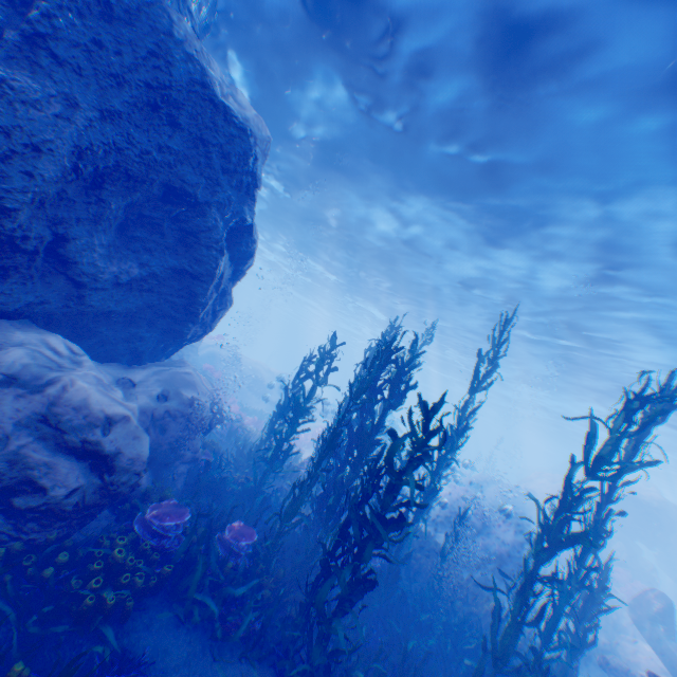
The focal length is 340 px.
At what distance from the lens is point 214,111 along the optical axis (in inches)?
279

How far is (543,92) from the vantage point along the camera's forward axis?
24.4ft

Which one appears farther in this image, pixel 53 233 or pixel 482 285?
pixel 482 285

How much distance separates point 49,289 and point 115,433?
3.23m

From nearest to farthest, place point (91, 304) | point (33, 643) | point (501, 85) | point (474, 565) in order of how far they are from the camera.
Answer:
1. point (33, 643)
2. point (91, 304)
3. point (501, 85)
4. point (474, 565)

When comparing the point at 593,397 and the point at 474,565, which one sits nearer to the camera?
the point at 474,565

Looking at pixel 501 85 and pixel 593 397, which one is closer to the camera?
pixel 501 85

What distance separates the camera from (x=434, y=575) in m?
9.33

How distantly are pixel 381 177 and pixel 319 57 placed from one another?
4557 millimetres

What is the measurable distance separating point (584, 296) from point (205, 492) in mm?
15491

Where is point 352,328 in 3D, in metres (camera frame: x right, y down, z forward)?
(2.17, -1.53, 51.38)

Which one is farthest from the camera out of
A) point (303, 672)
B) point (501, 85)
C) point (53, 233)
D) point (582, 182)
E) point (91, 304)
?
point (582, 182)

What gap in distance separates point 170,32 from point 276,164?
1037 cm

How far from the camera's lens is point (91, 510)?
227 inches

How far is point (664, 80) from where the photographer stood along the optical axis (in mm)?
6234

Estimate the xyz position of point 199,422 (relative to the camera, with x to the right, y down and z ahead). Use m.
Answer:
(-3.54, 2.14, 8.62)

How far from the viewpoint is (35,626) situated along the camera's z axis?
465cm

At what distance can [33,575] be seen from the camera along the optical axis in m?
5.16

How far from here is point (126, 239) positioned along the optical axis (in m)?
7.69

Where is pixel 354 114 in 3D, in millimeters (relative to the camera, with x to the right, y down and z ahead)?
(523, -7136, 10797)

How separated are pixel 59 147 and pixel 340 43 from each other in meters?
7.23

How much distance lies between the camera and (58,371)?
600cm

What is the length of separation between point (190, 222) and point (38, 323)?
3694 mm
